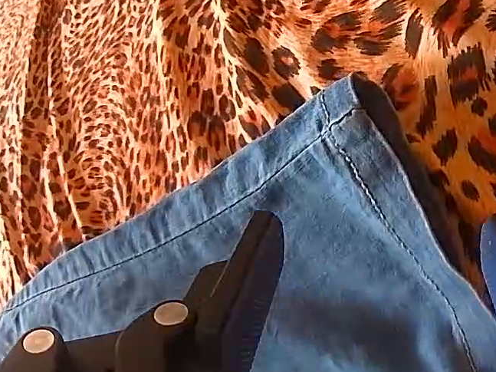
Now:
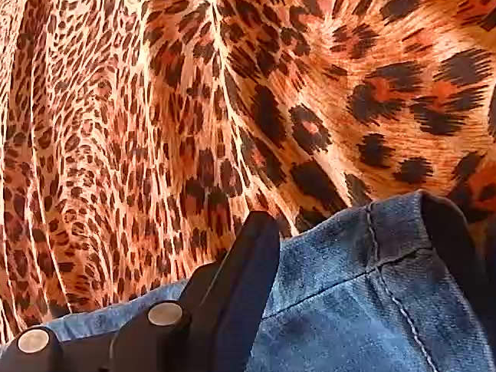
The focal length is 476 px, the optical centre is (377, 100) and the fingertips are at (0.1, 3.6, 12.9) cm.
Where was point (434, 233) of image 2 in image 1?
[362, 99]
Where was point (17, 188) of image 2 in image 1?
[33, 154]
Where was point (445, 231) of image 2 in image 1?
[373, 103]
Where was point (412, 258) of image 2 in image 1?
[349, 116]
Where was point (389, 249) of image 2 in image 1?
[335, 113]
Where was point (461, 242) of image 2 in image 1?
[389, 117]
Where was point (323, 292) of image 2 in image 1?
[293, 159]
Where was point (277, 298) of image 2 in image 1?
[261, 175]
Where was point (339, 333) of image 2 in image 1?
[306, 195]
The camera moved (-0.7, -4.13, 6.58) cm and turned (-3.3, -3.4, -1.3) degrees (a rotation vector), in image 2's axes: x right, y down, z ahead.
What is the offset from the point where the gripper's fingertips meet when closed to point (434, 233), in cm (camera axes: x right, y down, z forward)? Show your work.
In image 1: (362, 99)
Lens distortion: small
Without the rotation = (362, 99) rotated by (3.3, 3.4, 1.3) degrees = (391, 72)
Parallax in y = 72 - 233 = -161 px
Pixels from centre = 72 - 100 = -28 px
Depth = (focal length * move down - pixels from centre * move ahead) / parallax = (476 * (-4.13) - (-28) * 6.58) / (-161) = (-1965.88 - (-184.24)) / (-161) = -1781.64 / (-161) = 11.1 cm
Right of the camera = (x - centre x) * depth / focal length = (434 - 377) * 11.1 / 476 = 1.3 cm
Down from the camera = (y - centre y) * depth / focal length = (233 - 100) * 11.1 / 476 = 3.1 cm
Offset = (right, down, depth) - fingertips = (1.3, 3.1, 11.1) - (0.1, 3.6, 12.9) = (1.2, -0.5, -1.8) cm
Between the fingers? yes
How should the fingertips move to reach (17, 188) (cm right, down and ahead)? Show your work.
In image 1: (33, 154)
Lens distortion: too large to triangulate
Depth ~ 24.5 cm
Right of the camera ~ -23.9 cm
Down from the camera ~ 5.8 cm
Offset = (right, down, depth) - fingertips = (-23.9, 5.8, 24.5) - (0.1, 3.6, 12.9) = (-24.0, 2.2, 11.6) cm
Between the fingers? no
